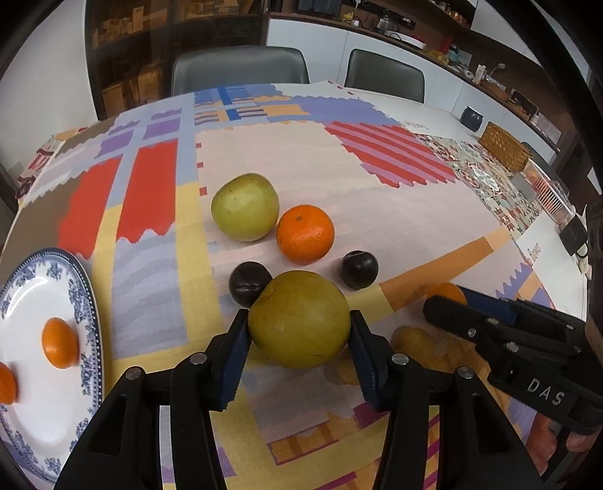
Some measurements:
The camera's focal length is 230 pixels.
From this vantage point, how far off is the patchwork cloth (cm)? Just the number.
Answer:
25.7
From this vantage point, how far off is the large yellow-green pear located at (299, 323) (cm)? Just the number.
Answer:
9.3
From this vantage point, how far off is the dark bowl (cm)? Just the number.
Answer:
59.6
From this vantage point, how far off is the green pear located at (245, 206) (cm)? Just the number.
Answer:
14.6
